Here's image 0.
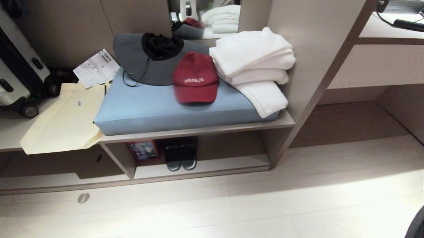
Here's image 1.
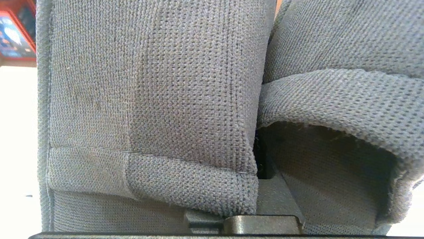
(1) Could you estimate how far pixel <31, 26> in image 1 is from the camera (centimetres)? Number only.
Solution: 69.3
